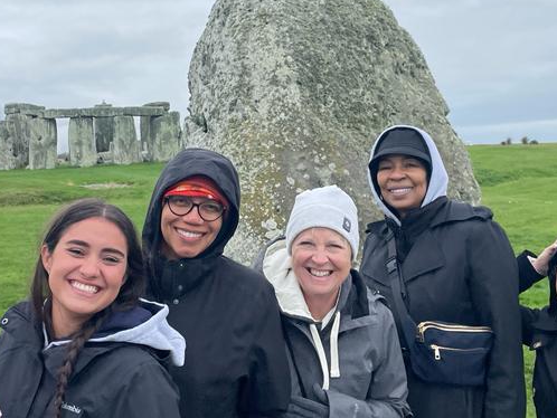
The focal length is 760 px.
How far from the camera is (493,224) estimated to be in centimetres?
345

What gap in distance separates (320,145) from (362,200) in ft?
1.72

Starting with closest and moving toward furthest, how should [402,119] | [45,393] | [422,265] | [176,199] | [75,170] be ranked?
1. [45,393]
2. [176,199]
3. [422,265]
4. [402,119]
5. [75,170]

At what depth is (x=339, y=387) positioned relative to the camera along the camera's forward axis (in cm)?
313

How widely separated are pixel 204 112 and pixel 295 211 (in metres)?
3.37

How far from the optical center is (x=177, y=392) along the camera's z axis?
2.45 m

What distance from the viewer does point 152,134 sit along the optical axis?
121 ft

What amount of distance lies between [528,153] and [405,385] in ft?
116

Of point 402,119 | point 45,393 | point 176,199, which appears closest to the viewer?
point 45,393

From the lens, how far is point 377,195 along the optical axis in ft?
12.1

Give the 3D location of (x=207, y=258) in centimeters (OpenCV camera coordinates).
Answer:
(-27, 18, 284)

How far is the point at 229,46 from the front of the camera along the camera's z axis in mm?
6169

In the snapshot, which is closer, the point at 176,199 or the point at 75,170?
the point at 176,199

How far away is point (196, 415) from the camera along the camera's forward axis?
270 centimetres

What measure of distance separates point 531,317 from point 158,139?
3394cm

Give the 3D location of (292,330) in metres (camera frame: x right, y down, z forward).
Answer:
(0.05, 0.49, 3.18)

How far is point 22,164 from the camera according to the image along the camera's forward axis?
35.2m

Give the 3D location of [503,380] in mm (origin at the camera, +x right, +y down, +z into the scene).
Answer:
(936, 709, 3356)

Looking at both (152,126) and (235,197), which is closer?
(235,197)

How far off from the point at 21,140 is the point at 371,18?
1234 inches

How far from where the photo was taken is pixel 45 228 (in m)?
2.69

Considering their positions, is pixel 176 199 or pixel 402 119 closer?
pixel 176 199

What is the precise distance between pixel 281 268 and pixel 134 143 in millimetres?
33287
